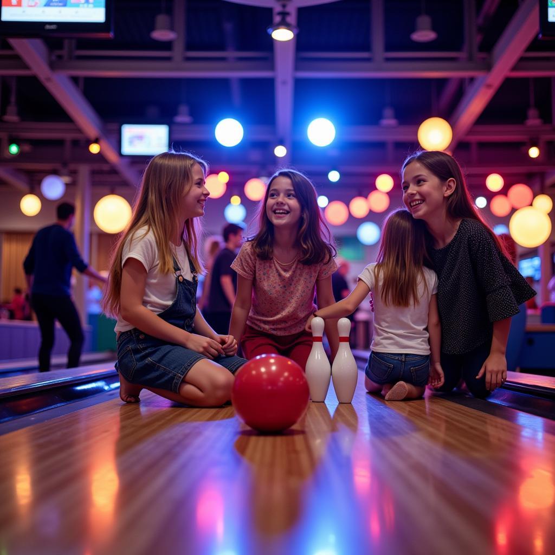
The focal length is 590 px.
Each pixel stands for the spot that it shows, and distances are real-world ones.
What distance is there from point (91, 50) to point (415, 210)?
525 cm

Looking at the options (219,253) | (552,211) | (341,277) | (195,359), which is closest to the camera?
(195,359)

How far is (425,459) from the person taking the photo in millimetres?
1299

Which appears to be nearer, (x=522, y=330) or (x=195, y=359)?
(x=195, y=359)

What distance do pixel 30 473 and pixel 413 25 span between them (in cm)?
679

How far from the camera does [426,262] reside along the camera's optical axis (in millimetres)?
2523

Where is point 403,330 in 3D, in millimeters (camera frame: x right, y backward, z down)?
(522, -2424, 219)

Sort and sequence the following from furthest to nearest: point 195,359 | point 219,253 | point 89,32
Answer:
point 219,253, point 89,32, point 195,359

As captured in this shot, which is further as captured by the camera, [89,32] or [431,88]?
[431,88]

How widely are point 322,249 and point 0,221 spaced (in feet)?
36.7

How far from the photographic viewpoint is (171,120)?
318 inches

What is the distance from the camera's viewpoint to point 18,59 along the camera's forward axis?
238 inches

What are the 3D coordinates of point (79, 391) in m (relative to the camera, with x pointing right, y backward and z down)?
(-0.89, -2.62, 0.51)

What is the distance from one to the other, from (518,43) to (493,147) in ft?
17.0

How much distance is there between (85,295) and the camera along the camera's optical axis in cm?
925

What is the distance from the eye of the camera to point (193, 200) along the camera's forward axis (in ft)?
7.72

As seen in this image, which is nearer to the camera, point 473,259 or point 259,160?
point 473,259

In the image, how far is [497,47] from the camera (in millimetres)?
5707

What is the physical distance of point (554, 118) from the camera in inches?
293

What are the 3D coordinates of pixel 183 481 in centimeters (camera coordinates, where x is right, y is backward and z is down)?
(-18, -112, 39)

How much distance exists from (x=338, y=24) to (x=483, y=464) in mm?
6283

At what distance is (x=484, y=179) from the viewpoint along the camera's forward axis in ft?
35.9

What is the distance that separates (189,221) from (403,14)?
17.0ft
